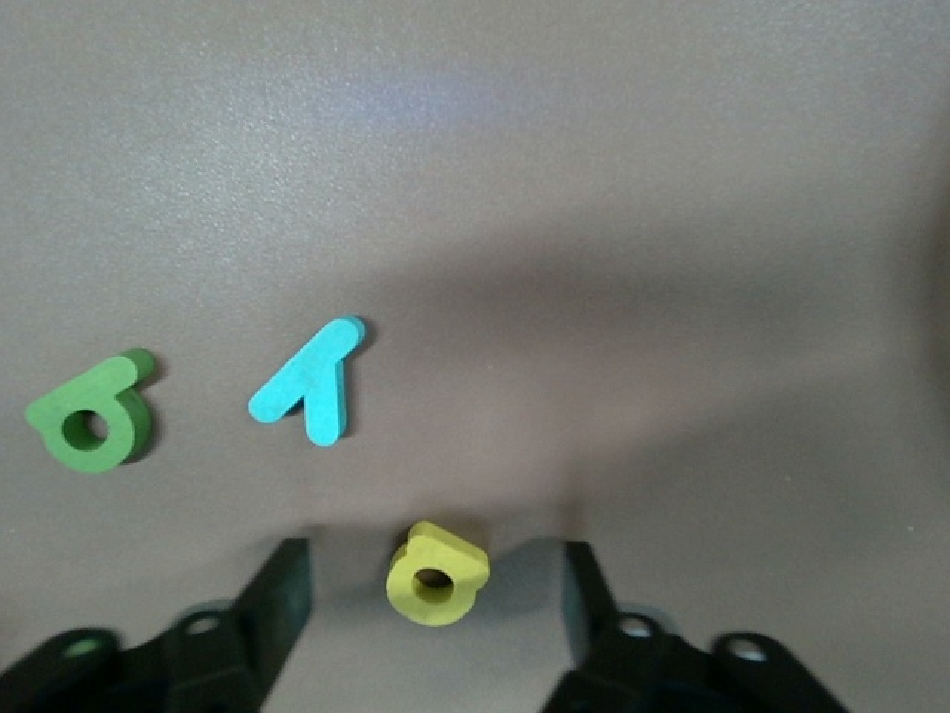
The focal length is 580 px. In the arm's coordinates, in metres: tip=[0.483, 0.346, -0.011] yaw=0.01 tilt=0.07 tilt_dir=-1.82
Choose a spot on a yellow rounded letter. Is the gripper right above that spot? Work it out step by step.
Yellow rounded letter: at (434, 574)
Spot straight below the gripper: (440, 568)
Error right in the image ≈ -0.002 m
Error up in the image ≈ 0.000 m
Image right, in the arm's axes = (cos(yaw), sin(yaw)) = (cos(0.01), sin(0.01)) = (1.000, 0.010)
Image up, in the arm's axes = (-sin(yaw), cos(yaw)) = (-0.010, 1.000)
Move = error right · image right + error up · image up = -0.002 · (1.000, 0.010) + 0.000 · (-0.010, 1.000) = (-0.002, 0.000) m
Target = tip + move = (0.483, 0.346) + (-0.002, 0.000) = (0.481, 0.346) m
Distance to move = √((-0.002)² + 0.000²) = 0.002 m
Lined up (within 0.02 m)? 0.002 < 0.02, so yes
